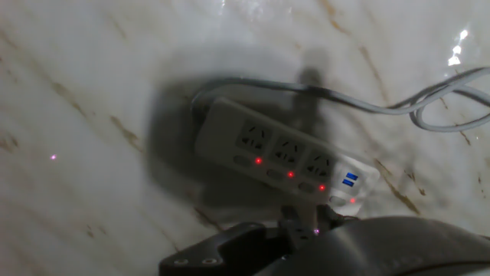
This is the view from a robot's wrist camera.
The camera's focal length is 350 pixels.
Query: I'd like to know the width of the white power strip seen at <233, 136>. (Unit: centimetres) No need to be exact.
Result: 7 centimetres
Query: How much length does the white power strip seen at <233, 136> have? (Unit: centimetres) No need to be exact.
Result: 21 centimetres
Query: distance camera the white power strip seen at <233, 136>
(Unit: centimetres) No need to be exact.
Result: 39 centimetres
